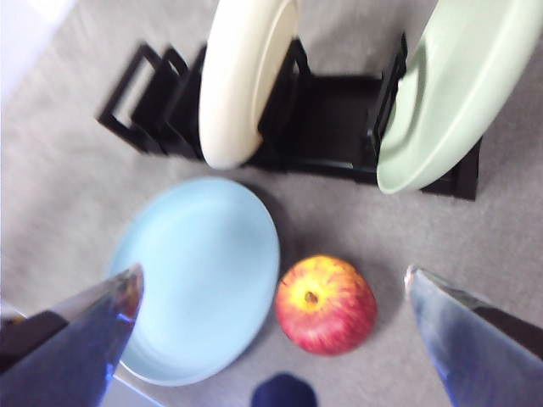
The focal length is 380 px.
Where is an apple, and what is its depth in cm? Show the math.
Pixel: (325, 301)
Endpoints: (289, 270), (361, 342)
Apparent size = √((361 − 289)² + (342 − 270)²) = 102 px
Actual size ≈ 7.2 cm
Depth = focal length × actual size / apparent size = 380 × 7.2 / 102 = 26.8 cm
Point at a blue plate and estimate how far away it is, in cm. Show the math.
Pixel: (204, 242)
Endpoints: (184, 183), (210, 375)
Apparent size = √((210 − 184)² + (375 − 183)²) = 194 px
Actual size ≈ 20.1 cm
Depth = focal length × actual size / apparent size = 380 × 20.1 / 194 = 39.4 cm
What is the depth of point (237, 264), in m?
0.380
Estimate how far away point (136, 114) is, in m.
0.438
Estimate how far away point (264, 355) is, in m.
0.338
